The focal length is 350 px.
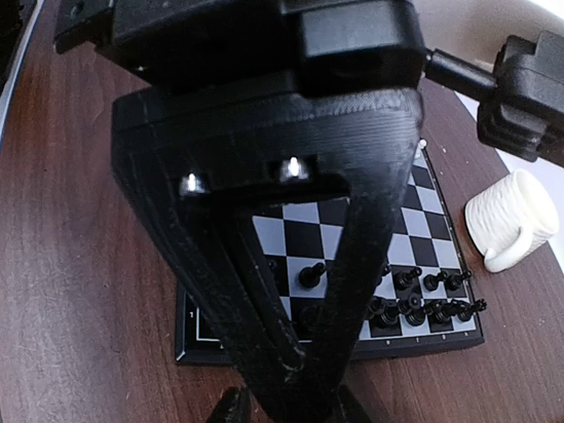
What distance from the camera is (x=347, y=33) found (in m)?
0.047

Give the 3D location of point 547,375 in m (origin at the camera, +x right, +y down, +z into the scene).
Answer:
(0.329, 0.201, 0.311)

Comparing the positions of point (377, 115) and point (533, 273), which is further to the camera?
point (533, 273)

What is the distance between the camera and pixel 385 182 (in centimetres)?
6.0

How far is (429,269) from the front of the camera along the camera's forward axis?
30.1 cm

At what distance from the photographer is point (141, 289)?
22.0 centimetres

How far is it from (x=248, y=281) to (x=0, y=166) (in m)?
0.267

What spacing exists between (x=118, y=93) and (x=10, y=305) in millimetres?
218

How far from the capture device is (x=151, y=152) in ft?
0.218

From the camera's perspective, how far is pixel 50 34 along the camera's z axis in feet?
1.032

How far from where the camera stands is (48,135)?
9.90 inches

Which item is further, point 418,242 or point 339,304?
point 418,242

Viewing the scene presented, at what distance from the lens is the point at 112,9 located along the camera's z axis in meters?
0.047

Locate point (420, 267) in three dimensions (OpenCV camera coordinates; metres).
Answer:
(0.127, 0.051, 0.299)

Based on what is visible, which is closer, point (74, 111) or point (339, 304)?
point (339, 304)

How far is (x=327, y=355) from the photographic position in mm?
74

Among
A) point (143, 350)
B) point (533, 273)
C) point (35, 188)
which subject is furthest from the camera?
point (533, 273)

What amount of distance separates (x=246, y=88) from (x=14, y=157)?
0.274 m

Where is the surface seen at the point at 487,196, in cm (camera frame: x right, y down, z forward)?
(24.2, -1.8, 36.2)

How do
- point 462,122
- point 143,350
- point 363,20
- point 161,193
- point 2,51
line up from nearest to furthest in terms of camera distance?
point 363,20 → point 161,193 → point 143,350 → point 2,51 → point 462,122

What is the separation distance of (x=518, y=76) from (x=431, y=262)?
0.901 ft

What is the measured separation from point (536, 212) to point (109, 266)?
0.452 meters
